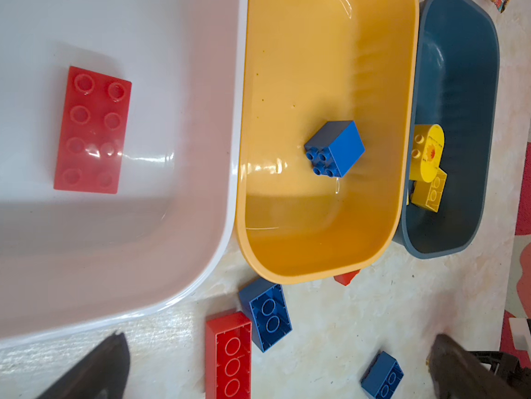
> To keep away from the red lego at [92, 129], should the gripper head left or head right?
Right
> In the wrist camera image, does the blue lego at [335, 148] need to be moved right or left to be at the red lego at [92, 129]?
Left
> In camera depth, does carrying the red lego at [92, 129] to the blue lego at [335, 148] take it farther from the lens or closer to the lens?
Farther
